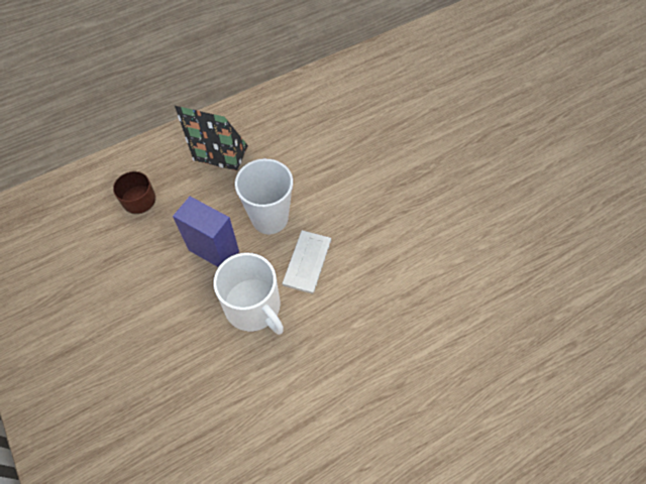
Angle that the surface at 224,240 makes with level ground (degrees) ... 90
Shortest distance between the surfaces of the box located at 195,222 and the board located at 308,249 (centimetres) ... 8.7
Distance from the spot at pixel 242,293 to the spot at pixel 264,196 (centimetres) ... 17.3
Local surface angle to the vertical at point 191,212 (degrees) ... 90
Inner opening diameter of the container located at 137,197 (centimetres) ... 5.9
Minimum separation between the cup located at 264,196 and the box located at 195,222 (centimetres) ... 3.5
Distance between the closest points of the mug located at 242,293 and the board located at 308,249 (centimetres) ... 1.3
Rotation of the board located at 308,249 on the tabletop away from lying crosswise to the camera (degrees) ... 73
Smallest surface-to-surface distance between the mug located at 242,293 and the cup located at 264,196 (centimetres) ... 7.2
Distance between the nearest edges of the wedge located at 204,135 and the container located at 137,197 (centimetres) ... 8.9
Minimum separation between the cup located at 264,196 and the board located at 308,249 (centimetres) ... 2.9
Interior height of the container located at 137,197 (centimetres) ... 4.1
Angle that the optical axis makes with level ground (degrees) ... 62
